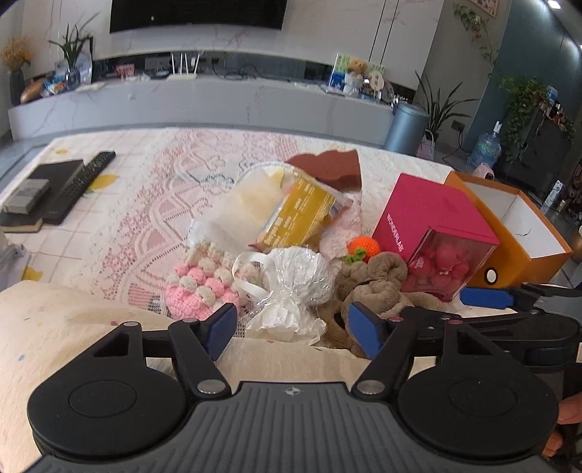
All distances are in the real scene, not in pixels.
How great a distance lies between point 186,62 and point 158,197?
5.438 feet

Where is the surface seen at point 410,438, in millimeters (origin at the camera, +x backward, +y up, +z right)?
(-42, -42, 25)

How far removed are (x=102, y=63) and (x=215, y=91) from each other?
1026 millimetres

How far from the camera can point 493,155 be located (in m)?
1.936

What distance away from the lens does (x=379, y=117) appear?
5.571 ft

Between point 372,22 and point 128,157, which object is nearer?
point 128,157

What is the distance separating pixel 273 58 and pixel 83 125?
144.7cm

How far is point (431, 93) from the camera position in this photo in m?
1.778

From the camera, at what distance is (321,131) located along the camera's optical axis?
1751 millimetres

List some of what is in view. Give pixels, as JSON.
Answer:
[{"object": "dotted cream cushion", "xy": [65, 328]}]

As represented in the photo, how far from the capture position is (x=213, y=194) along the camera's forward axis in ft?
1.319

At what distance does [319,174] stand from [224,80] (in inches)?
58.42

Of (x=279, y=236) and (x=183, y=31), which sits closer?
(x=279, y=236)

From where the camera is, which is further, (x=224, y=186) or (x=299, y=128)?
(x=299, y=128)

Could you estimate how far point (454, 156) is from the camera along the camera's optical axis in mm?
2186

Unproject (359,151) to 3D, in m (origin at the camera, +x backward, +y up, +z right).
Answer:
(-0.640, 0.229, 0.172)

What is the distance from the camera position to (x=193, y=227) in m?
0.315

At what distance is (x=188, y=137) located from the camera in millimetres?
533
